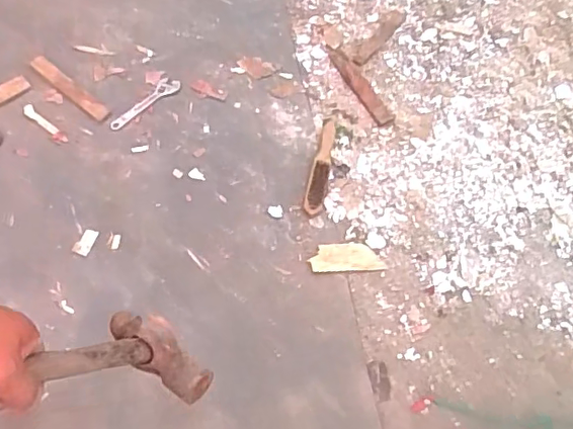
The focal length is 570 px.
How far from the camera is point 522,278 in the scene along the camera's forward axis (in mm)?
1156

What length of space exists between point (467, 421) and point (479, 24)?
966 mm

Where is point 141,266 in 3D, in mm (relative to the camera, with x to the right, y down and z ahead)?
(-293, 105, 1143)

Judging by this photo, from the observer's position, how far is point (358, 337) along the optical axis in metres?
1.098

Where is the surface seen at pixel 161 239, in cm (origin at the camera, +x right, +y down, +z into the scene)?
(-25.7, 5.1, 116.7)

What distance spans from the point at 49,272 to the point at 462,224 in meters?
0.866

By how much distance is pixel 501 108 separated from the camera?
1.338 meters

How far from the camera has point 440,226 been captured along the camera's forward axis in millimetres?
1210

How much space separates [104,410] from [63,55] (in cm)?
86.1

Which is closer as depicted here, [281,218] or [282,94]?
[281,218]

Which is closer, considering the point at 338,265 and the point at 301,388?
the point at 301,388

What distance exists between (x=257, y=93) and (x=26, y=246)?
0.610 m

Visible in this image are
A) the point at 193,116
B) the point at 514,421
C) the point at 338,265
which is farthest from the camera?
the point at 193,116

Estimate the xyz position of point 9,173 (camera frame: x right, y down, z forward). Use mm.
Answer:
(-611, -90, 1250)

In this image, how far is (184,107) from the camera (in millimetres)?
1327

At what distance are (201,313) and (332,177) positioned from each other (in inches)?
16.01

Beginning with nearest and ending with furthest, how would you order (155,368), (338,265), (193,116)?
(155,368) → (338,265) → (193,116)

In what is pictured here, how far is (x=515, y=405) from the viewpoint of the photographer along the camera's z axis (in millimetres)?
1037

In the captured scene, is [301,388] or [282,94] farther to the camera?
[282,94]

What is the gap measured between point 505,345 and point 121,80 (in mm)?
1031

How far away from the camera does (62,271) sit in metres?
1.154

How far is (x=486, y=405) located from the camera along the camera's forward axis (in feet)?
3.403

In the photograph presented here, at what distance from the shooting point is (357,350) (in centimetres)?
108.6
